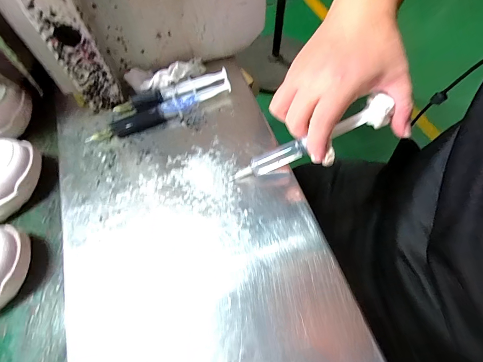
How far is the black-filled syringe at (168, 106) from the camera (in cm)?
32.6
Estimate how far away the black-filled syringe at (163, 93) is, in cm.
33.8
